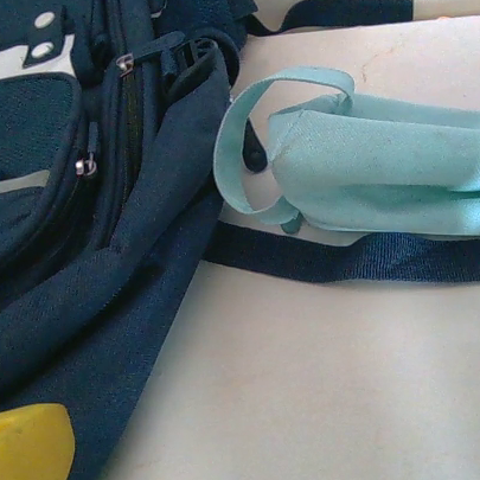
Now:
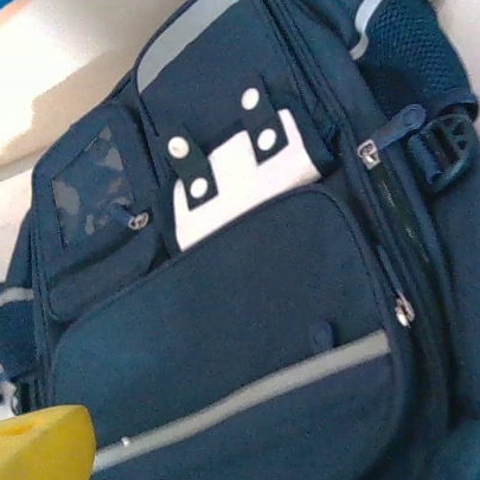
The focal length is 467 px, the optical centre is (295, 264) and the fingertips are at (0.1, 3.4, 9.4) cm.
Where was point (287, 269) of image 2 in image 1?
out of view
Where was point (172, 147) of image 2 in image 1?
out of view
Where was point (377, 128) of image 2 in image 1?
[141, 46]
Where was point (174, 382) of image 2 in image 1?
out of view
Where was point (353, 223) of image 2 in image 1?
[77, 97]
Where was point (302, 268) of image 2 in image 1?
[4, 126]
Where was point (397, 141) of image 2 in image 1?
[153, 55]
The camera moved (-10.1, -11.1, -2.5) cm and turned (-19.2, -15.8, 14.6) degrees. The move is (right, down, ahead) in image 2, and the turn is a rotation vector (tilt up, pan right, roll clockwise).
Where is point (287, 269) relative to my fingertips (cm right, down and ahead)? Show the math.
Match in image 1: out of view, so can't triangulate
Depth ≈ 24.9 cm
Right of the camera = (x − centre x) × depth / focal length = (287 − 295) × 24.9 / 467 = -0.4 cm
Down from the camera = (y − centre y) × depth / focal length = (269 − 264) × 24.9 / 467 = 0.3 cm
Offset = (right, down, depth) − fingertips = (-0.4, 0.3, 24.9) − (0.1, 3.4, 9.4) = (-0.5, -3.1, 15.5) cm
Would the fingertips close on that exact spot? no
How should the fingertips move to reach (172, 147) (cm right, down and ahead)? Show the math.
Match in image 1: out of view, so can't triangulate
Depth ≈ 31.1 cm
Right of the camera = (x − centre x) × depth / focal length = (172 − 295) × 31.1 / 467 = -8.2 cm
Down from the camera = (y − centre y) × depth / focal length = (147 − 264) × 31.1 / 467 = -7.8 cm
Offset = (right, down, depth) − fingertips = (-8.2, -7.8, 31.1) − (0.1, 3.4, 9.4) = (-8.3, -11.2, 21.7) cm
Would the fingertips close on that exact spot? no
